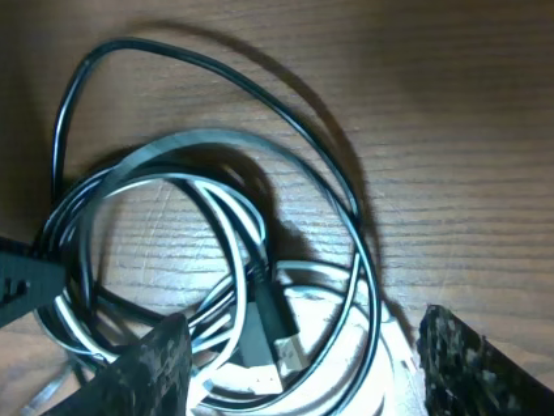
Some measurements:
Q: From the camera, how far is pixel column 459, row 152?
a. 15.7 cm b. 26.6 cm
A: a
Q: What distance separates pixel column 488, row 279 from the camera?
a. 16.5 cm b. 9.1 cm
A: a
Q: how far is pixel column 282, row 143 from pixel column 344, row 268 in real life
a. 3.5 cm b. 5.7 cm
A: b
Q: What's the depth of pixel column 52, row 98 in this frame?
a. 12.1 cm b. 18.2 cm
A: b
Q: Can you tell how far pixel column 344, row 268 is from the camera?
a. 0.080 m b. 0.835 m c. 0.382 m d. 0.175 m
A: d
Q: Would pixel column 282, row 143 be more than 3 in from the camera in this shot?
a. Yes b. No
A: a
